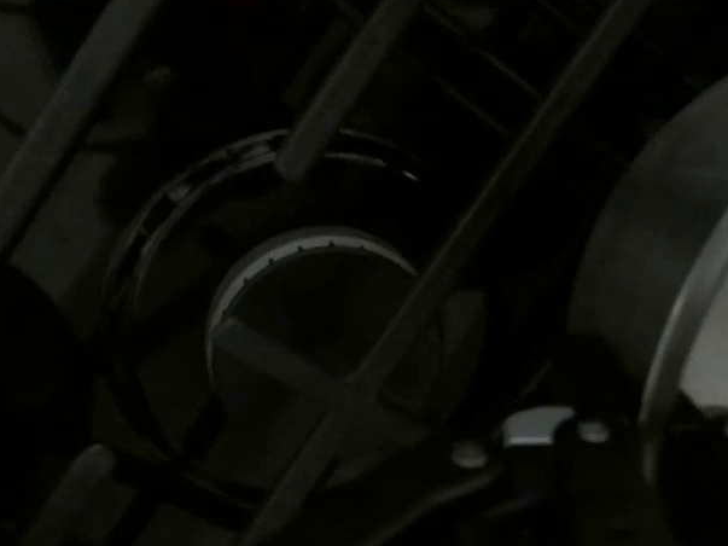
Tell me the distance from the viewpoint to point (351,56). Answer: 8.9 in
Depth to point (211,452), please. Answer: 12.1 in
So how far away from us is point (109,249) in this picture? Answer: 11.5 in
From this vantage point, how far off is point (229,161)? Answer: 11.4 in
